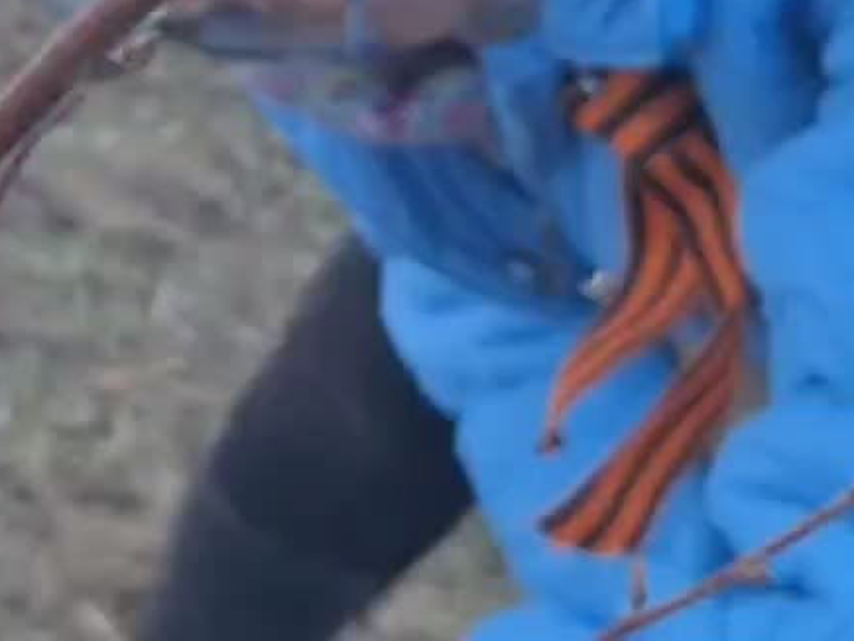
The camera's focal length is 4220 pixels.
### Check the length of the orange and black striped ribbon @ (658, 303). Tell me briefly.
Maybe 0.14 m.

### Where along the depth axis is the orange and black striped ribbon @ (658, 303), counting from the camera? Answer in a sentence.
I'd estimate 1.23 m.

